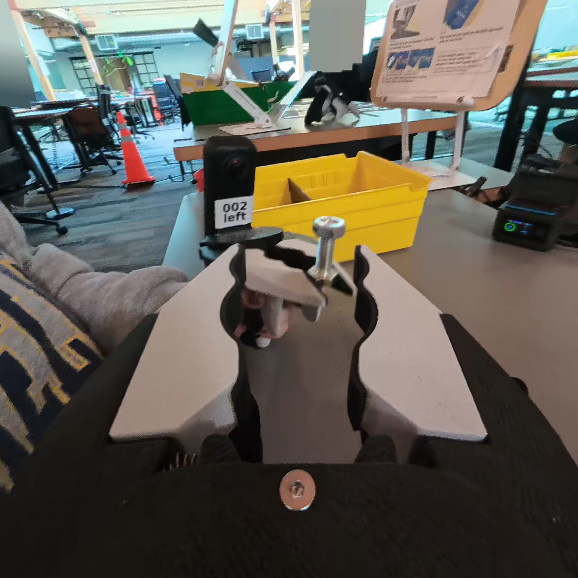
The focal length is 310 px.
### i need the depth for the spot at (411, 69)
About 64.8 centimeters

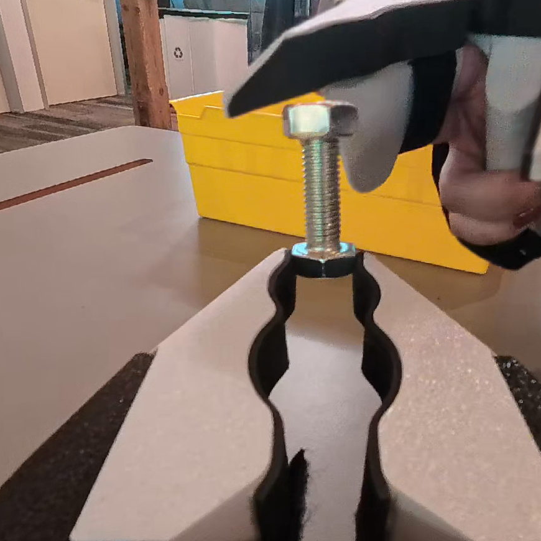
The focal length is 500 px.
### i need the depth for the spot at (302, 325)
About 31.6 centimeters

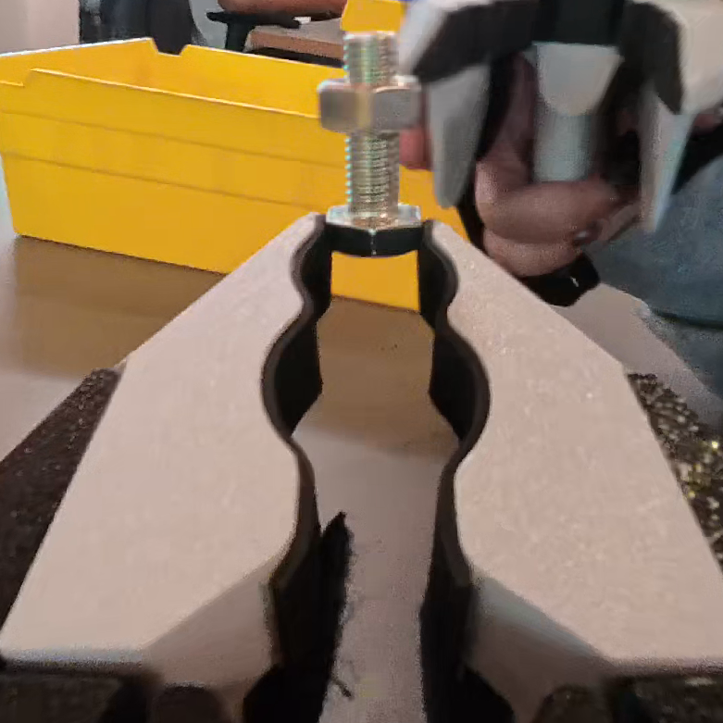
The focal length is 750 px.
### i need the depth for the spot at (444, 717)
About 20.0 centimeters

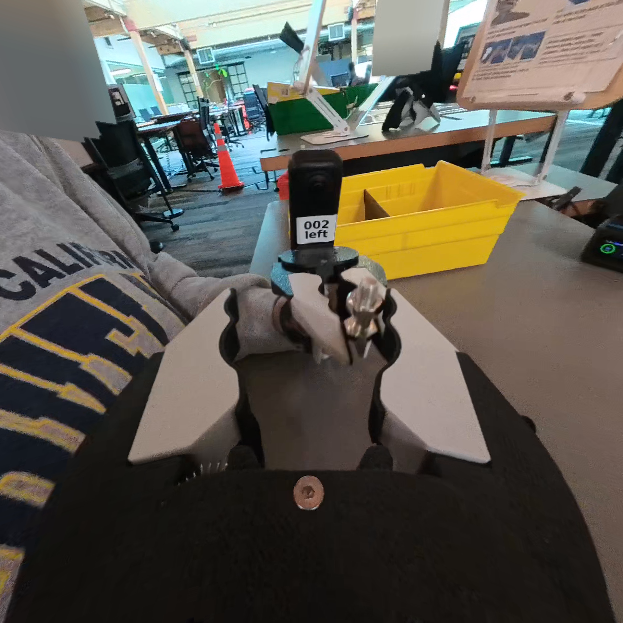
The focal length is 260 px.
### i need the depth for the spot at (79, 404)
About 14.8 centimeters

